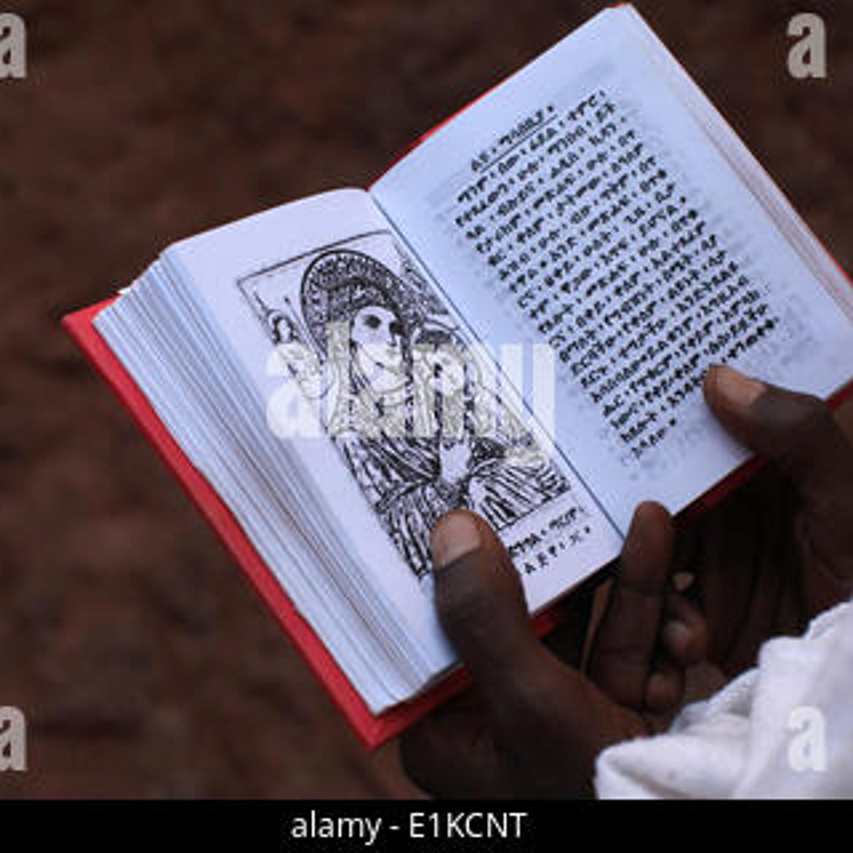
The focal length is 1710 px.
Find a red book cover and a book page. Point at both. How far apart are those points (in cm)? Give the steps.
Red book cover: at (265, 577), depth: about 42.7 cm
Book page: at (390, 398), depth: about 42.2 cm
Gap in the image plane: about 5.4 cm
Depth gap = 42.7 - 42.2 = 0.5 cm
Total distance = sqrt(gap in the image plane^2 + depth gap^2) = sqrt(5.4^2 + 0.5^2) = 5.4 cm
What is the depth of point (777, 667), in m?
0.401
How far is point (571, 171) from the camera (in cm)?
43.5
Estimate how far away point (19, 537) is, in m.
0.599
